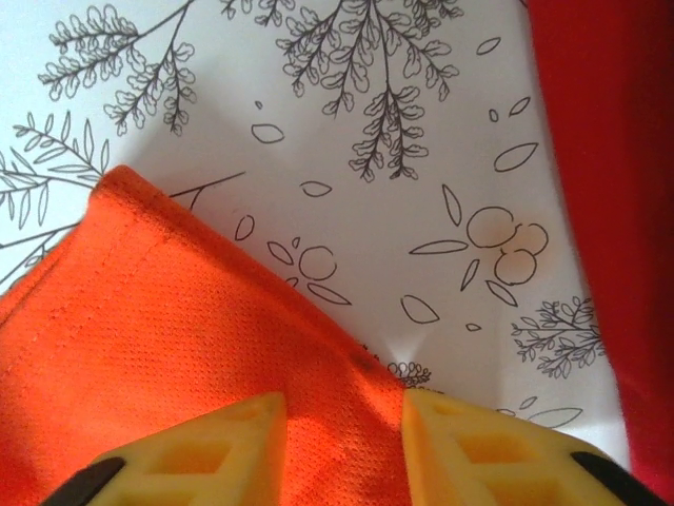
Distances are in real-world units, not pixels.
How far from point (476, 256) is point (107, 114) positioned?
85 mm

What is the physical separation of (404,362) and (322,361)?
0.061 ft

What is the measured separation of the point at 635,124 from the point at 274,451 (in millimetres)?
87

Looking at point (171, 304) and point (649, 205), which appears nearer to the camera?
point (649, 205)

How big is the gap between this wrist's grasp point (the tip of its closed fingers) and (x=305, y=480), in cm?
2.3

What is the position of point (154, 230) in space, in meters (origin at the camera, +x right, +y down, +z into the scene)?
(-0.041, -0.005, 0.090)

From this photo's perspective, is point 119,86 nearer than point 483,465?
No

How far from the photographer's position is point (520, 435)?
0.069 metres

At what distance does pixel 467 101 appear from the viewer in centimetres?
7.9

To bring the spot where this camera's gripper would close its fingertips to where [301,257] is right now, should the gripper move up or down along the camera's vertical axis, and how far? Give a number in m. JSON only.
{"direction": "up", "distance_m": 0.034}

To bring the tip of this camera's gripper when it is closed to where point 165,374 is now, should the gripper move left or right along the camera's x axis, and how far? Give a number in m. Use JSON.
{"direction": "left", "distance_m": 0.042}

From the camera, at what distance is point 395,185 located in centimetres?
8.4

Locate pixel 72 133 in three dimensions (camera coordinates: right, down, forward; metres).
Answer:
(-0.060, -0.027, 0.091)

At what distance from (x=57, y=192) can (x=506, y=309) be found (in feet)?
0.342

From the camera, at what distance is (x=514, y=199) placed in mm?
82

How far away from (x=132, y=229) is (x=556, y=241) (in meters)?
0.090

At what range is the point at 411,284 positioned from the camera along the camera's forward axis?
0.289 feet

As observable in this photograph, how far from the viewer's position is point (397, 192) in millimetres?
85

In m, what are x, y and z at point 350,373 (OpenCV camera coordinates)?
(0.002, 0.027, 0.093)

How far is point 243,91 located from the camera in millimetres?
84

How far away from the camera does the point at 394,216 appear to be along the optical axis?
0.281 feet

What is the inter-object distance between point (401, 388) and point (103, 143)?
0.086 metres

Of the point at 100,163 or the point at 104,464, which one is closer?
the point at 104,464

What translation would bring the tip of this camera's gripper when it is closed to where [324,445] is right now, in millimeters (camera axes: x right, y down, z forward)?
(-5, 10, 3)

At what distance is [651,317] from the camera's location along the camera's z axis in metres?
0.077
